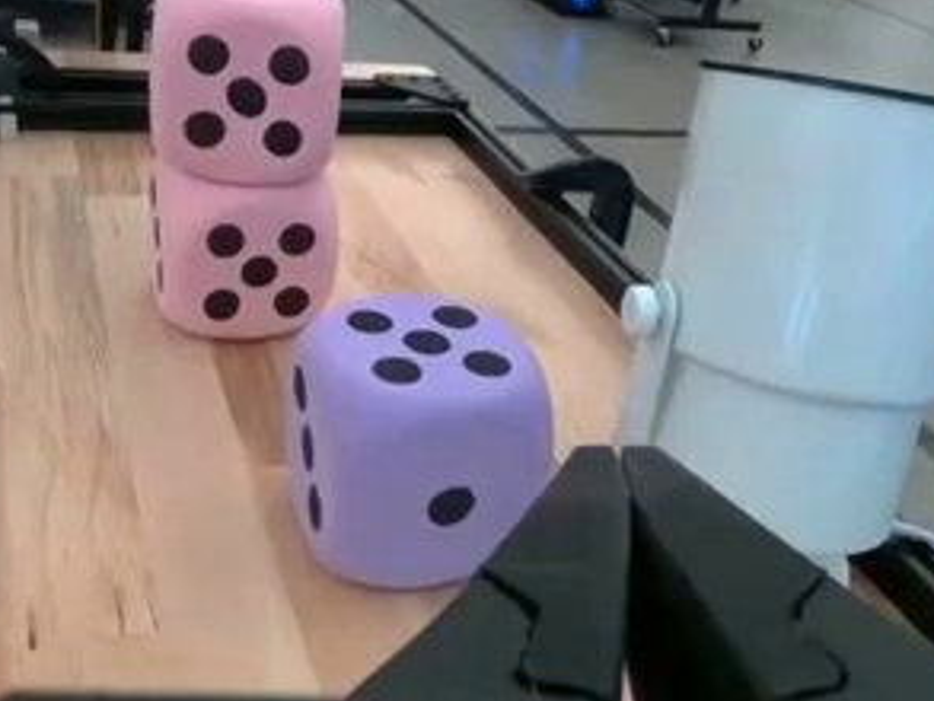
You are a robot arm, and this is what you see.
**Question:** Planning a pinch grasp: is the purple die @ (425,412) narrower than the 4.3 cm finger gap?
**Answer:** no

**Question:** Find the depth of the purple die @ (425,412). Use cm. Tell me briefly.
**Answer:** Along the camera's viewing axis, the purple die @ (425,412) is 33.7 cm out.

